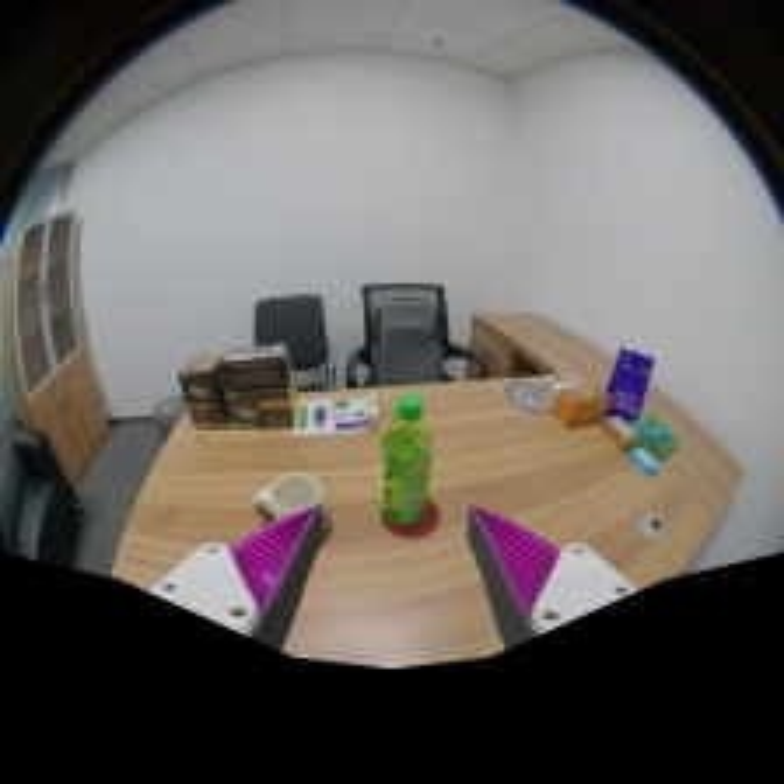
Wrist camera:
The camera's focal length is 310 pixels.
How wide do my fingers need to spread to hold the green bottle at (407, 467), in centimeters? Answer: Edge to edge, the green bottle at (407, 467) spans 5.2 centimeters.
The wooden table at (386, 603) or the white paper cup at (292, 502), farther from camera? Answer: Of the wooden table at (386, 603) and the white paper cup at (292, 502), the one farther from the camera is the white paper cup.
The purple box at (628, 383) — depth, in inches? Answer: The purple box at (628, 383) has a depth from the camera of 24.4 inches.
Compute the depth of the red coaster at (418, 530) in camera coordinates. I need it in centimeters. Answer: The depth of the red coaster at (418, 530) is 41.4 centimeters.
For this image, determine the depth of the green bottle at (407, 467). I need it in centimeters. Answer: The estimated depth of the green bottle at (407, 467) from the camera is 36.7 centimeters.
